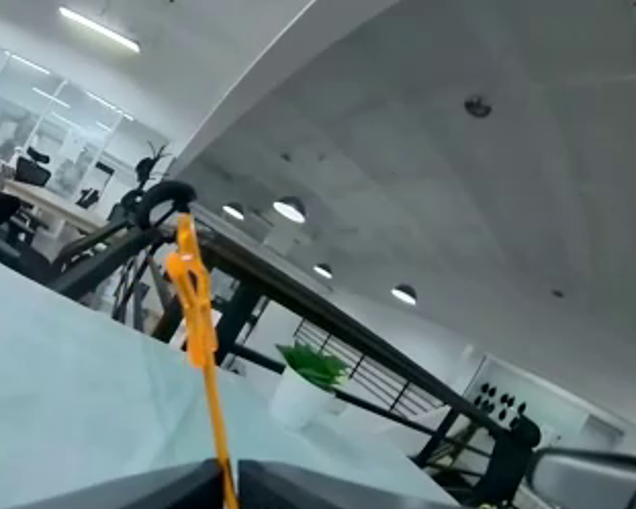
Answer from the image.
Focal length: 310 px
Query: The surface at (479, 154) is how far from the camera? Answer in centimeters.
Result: Around 370.7 cm
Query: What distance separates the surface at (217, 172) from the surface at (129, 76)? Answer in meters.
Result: Around 2.963 m
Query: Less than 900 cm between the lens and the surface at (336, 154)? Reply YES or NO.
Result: YES
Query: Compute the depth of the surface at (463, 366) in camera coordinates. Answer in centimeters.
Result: Around 624.0 cm
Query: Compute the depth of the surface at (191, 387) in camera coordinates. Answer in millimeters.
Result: Around 430 mm
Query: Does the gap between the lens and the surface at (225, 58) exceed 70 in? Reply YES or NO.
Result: YES
